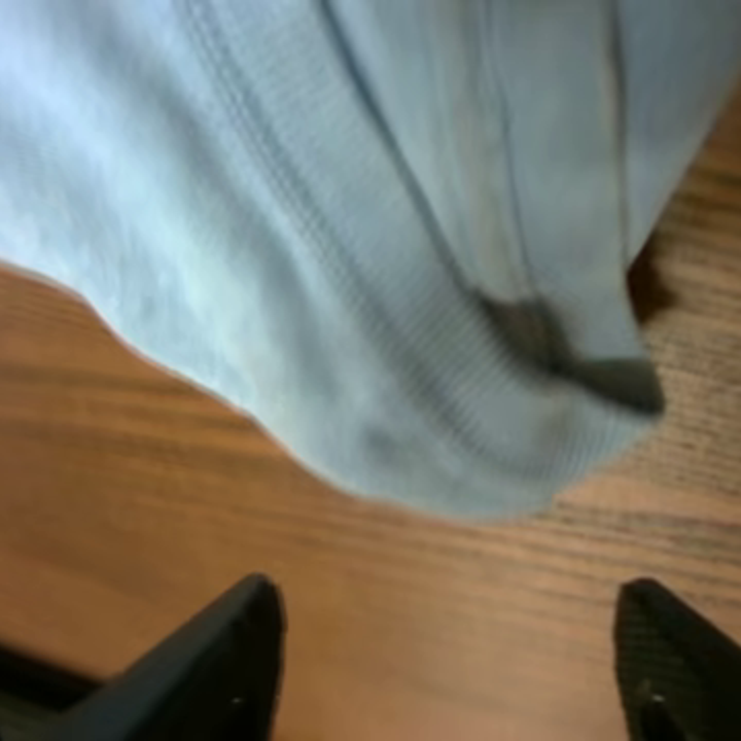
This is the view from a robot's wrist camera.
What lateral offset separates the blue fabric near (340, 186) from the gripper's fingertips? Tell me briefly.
About 1.9 centimeters left, I think.
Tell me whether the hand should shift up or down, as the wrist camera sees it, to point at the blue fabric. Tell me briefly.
In the picture, up.
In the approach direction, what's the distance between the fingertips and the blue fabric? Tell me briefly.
The blue fabric: 5.0 centimeters.
